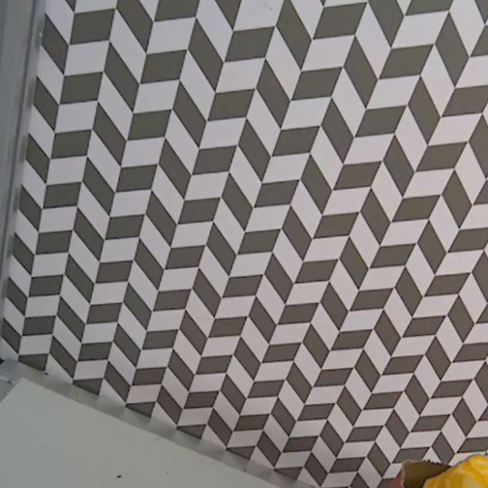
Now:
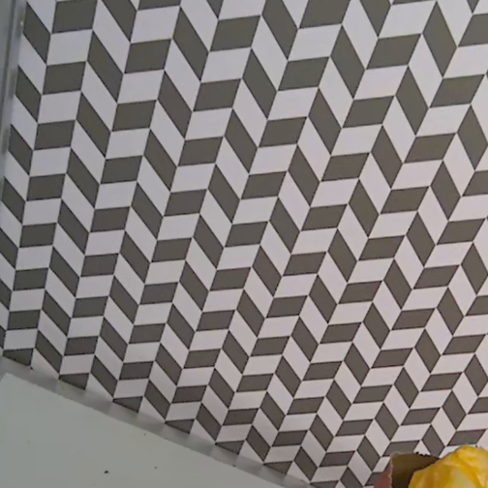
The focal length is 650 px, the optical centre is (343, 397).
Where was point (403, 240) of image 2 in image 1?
[414, 248]
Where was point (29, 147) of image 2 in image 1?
[46, 156]
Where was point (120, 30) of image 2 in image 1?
[136, 41]
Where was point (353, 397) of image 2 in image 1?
[364, 403]
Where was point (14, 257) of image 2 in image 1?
[30, 263]
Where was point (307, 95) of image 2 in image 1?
[321, 104]
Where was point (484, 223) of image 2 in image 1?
out of view
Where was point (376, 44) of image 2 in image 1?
[389, 53]
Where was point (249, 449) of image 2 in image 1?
[260, 455]
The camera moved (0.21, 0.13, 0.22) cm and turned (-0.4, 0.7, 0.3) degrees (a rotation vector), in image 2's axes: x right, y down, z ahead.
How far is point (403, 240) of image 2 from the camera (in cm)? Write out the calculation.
Match in image 1: (414, 248)
Lens distortion: small, but non-square pixels can throw off triangulation
Depth by eye: about 47.9 cm
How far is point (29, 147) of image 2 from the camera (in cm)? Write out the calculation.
Match in image 1: (46, 156)
Lens distortion: small, but non-square pixels can throw off triangulation
Depth by eye: about 44.9 cm
